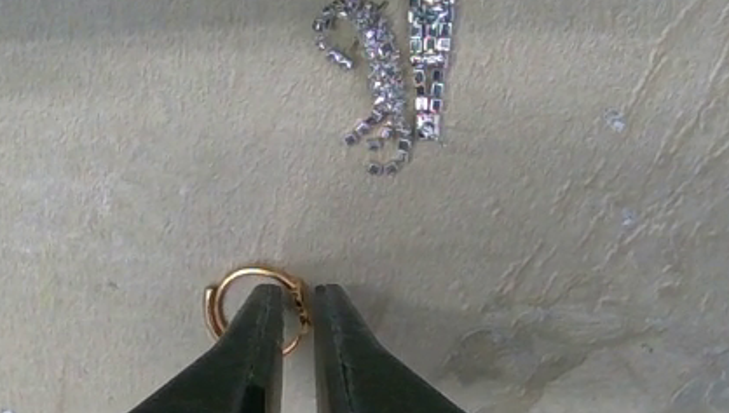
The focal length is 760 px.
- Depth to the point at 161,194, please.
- About 14.8 cm from the camera.
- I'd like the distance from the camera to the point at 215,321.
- Around 15.7 cm.
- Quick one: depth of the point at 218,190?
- It's roughly 14.8 cm from the lens.
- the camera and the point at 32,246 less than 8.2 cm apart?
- no
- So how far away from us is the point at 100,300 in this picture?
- It's 15.6 cm away.
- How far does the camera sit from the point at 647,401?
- I'd say 16.4 cm.
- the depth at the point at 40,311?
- The camera is 15.7 cm from the point at 40,311.
